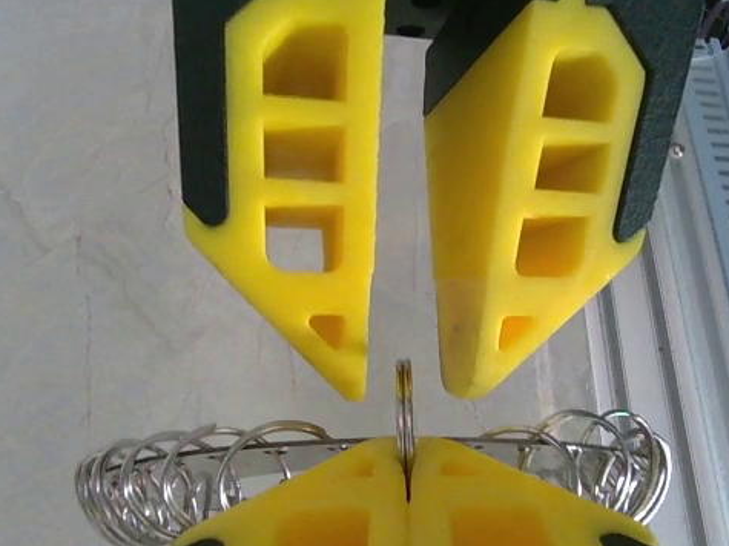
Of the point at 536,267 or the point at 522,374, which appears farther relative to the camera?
the point at 522,374

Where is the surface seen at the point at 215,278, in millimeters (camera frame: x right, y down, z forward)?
(-80, 3, 332)

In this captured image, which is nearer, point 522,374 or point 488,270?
point 488,270

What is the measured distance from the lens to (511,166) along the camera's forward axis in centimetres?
8.4

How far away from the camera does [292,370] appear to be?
31.4cm

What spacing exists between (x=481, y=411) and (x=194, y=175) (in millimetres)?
258

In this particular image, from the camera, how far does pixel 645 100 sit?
0.275 ft

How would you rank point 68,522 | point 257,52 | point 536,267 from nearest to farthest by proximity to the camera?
point 257,52 < point 536,267 < point 68,522

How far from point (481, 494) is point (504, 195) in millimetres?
40

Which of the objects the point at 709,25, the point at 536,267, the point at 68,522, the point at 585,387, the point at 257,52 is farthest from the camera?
the point at 709,25

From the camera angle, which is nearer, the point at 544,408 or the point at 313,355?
the point at 313,355

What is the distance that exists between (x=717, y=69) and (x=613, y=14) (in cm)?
40.3

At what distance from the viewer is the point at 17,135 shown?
362 mm

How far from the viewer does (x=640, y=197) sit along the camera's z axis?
0.290 feet

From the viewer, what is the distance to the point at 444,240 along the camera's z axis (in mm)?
112

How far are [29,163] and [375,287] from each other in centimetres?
21.2

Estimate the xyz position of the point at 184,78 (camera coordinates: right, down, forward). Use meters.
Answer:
(-0.022, -0.024, 0.074)

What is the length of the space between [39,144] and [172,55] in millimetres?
98

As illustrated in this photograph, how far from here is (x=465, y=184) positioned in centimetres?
10.1

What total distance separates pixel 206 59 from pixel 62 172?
0.321 m

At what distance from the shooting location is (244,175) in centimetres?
7.9

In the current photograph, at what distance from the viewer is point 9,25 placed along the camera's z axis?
394 millimetres

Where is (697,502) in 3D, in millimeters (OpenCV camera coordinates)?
(166, 115, 294)
